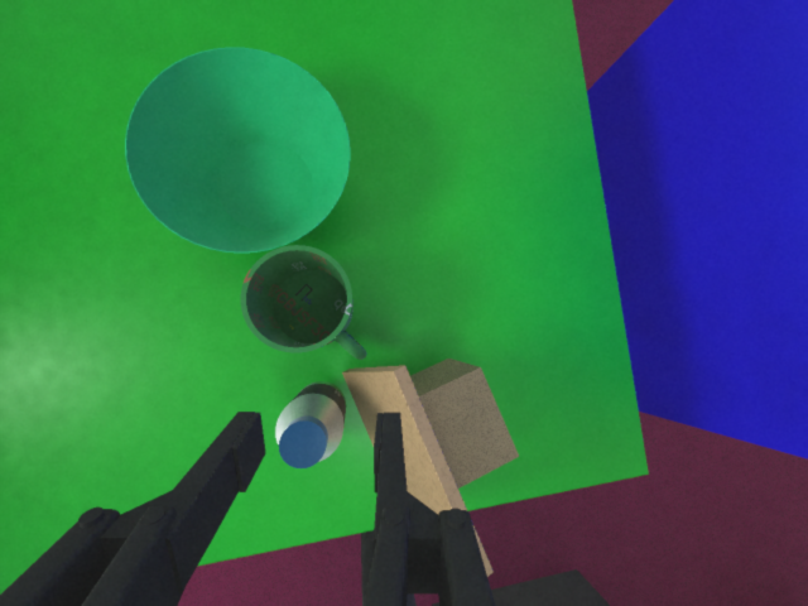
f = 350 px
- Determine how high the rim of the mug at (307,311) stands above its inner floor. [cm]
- around 8.2 centimetres
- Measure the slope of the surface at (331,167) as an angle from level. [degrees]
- around 61 deg
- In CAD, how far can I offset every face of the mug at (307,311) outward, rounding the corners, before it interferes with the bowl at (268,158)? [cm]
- around 0.5 centimetres
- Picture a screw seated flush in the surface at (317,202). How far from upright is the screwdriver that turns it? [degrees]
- around 59 deg
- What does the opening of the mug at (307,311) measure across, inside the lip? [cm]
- around 7.1 centimetres
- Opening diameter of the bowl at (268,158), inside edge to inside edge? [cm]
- around 16.5 centimetres
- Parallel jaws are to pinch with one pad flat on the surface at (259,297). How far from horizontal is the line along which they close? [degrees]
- around 0 deg
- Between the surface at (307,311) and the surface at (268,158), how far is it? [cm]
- around 15.8 centimetres
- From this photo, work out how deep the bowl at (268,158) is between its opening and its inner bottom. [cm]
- around 7.2 centimetres
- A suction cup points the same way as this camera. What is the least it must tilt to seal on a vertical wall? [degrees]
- around 81 deg
